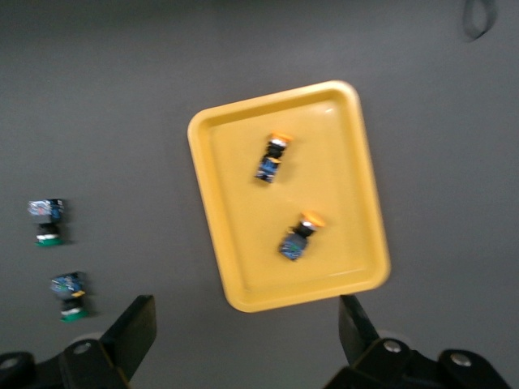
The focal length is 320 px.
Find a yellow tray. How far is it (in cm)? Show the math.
Position in the image: (323, 177)
Opposite edges: (268, 94), (313, 299)
Apparent size = √((313 − 268)² + (299 − 94)²) = 210 px
Real size ≈ 33.2 cm
Distance = focal length × real size ÷ apparent size = 320 × 33.2 ÷ 210 = 50.6 cm
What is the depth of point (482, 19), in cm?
47.9
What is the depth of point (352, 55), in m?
0.493
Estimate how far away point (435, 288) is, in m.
0.526
